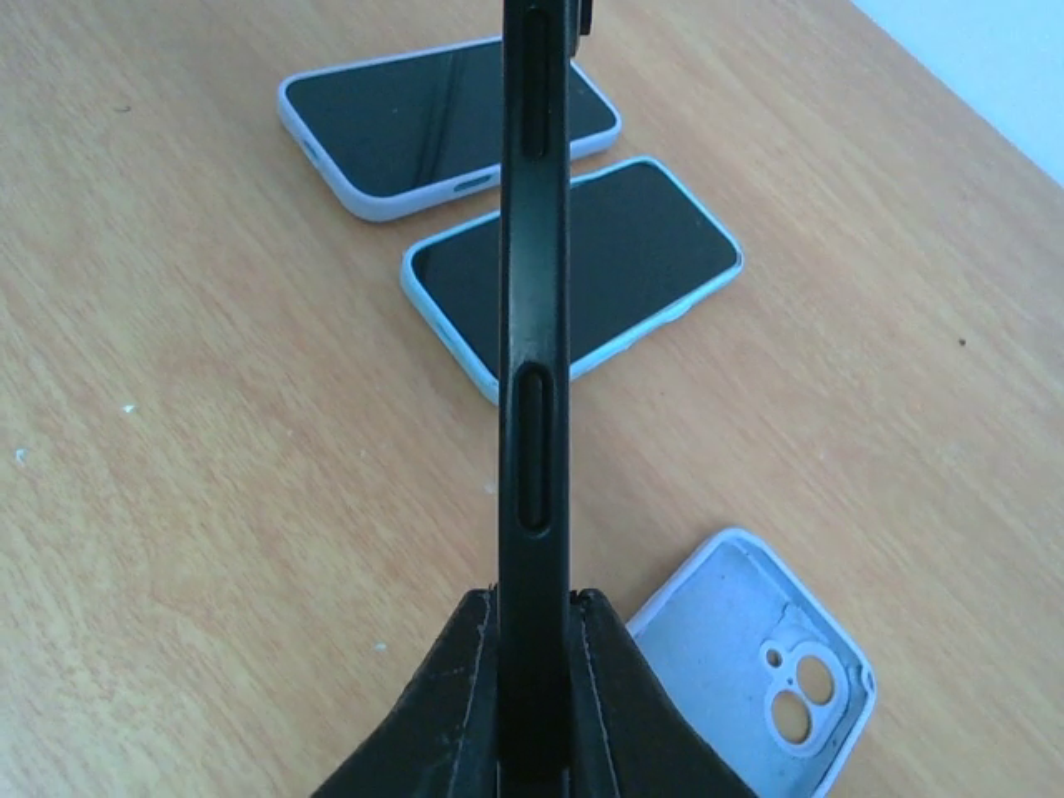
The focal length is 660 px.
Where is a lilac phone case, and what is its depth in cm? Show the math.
Pixel: (755, 664)
Edge pixels: (674, 575), (844, 761)
Size in pixels = √((844 - 674)² + (761 - 575)²) = 252 px
Actual size ≈ 7.7 cm
Depth = focal length · actual size / size in pixels = 660 · 7.7 / 252 = 20.2 cm
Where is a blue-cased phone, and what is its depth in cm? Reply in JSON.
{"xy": [624, 265], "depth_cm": 27.5}
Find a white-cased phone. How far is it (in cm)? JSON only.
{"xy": [449, 127], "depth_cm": 27.9}
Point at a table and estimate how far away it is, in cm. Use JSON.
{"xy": [200, 501], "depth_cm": 19.2}
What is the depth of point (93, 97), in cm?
24.5
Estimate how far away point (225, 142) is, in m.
0.254
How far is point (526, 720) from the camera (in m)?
0.068
